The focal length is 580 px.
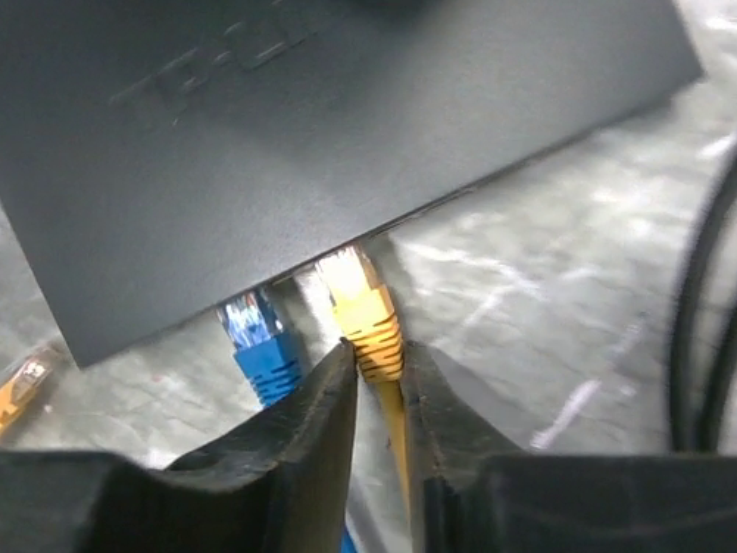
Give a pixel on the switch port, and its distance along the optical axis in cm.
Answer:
(344,253), 13.9 cm

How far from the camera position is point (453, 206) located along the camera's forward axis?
14.7 centimetres

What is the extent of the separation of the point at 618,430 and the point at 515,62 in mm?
93

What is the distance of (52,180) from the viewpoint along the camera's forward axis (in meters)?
0.146

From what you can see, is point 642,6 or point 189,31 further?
point 189,31

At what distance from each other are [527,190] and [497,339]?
0.126 ft

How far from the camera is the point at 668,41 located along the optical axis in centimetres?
10.8

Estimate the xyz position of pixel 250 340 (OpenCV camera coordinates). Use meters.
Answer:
(-0.029, 0.016, 0.146)

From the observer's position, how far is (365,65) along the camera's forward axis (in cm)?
12.3

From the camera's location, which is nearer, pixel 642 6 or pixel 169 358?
pixel 642 6

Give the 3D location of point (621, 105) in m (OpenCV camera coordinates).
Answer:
(0.050, -0.034, 0.112)

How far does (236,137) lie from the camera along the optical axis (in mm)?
133

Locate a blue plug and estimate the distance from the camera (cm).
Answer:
(259,340), 14.5 cm

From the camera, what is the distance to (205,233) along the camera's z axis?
13.8 centimetres

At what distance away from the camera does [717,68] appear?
5.07 inches

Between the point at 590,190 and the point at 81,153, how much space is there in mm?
124

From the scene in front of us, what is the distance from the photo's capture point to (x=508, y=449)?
8.1 cm

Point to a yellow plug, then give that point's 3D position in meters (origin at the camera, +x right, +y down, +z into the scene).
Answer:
[367,321], at (0.000, 0.011, 0.140)

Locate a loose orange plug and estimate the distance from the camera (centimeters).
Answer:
[6,399], 17.7 centimeters

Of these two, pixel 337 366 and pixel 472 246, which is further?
pixel 472 246

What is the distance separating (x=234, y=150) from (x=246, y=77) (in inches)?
0.64
